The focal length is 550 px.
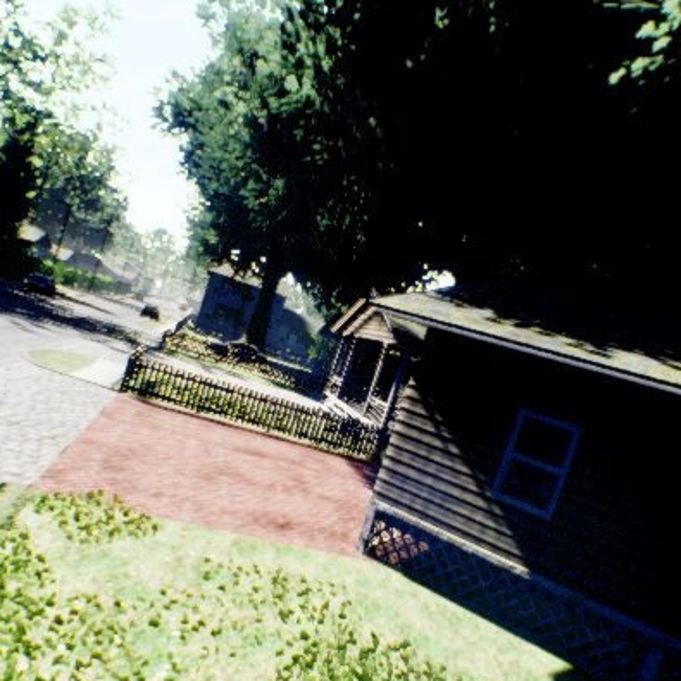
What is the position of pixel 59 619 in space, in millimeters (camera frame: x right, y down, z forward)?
(-2861, 2862, 5395)

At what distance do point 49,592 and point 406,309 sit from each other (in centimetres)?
633

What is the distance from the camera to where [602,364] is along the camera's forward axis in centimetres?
750

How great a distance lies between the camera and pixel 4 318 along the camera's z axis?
1066 inches

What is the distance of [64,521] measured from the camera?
7.59 metres

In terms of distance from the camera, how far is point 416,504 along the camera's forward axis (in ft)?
32.0

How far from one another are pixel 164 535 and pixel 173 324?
63.8 meters

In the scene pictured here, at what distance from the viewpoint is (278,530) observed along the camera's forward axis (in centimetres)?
996

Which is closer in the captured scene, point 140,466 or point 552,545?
point 552,545

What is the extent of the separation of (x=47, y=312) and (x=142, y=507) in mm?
31255

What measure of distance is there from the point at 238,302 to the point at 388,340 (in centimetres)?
5215

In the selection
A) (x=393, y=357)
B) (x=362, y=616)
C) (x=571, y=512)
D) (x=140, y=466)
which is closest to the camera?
(x=362, y=616)

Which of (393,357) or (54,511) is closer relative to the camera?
(54,511)

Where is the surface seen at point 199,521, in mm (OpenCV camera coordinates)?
(-2419, 3140, 9219)

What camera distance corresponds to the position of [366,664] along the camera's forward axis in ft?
20.3

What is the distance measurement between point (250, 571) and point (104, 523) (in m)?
2.28

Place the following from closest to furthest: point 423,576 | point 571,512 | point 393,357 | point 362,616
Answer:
1. point 362,616
2. point 571,512
3. point 423,576
4. point 393,357

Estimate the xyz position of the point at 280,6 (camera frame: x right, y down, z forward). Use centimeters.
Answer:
(-131, -729, 1315)

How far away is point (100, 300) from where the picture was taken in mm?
73163

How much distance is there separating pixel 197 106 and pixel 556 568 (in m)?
44.8

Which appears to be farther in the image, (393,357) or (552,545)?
(393,357)

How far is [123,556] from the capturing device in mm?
7217

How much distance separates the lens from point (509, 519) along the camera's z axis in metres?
8.92
